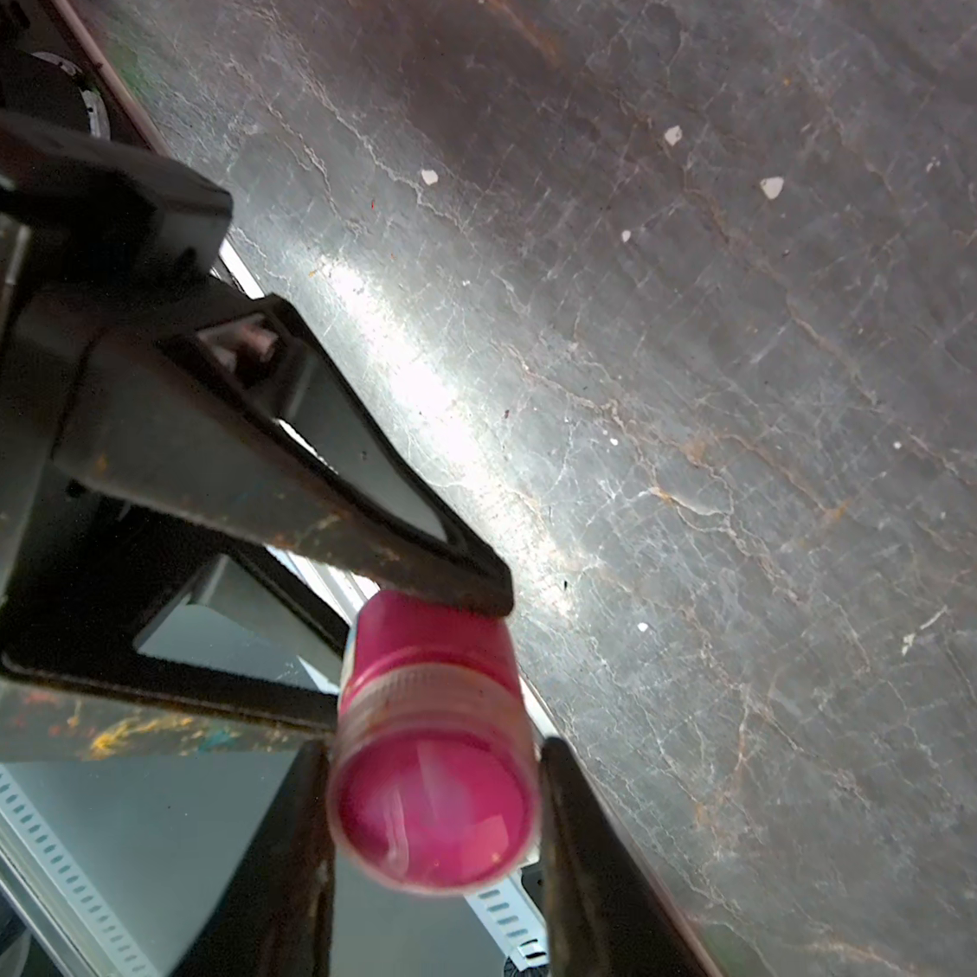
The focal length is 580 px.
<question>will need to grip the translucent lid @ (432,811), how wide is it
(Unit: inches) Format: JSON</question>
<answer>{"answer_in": 1.2}</answer>
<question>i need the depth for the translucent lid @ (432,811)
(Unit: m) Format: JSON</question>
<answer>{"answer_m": 0.088}</answer>
